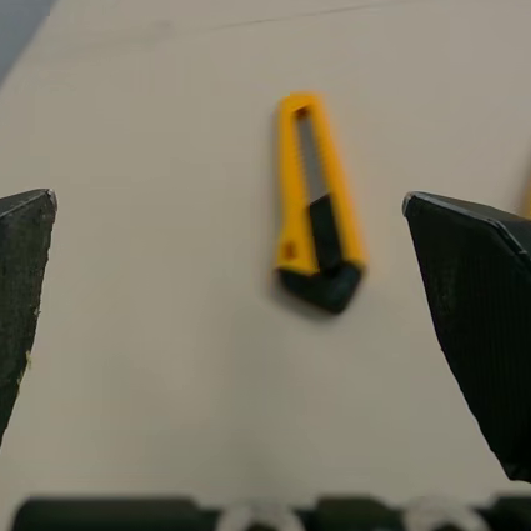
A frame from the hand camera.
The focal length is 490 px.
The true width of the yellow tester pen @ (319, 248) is 1.2 in.
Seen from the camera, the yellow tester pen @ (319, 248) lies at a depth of 7.8 in.
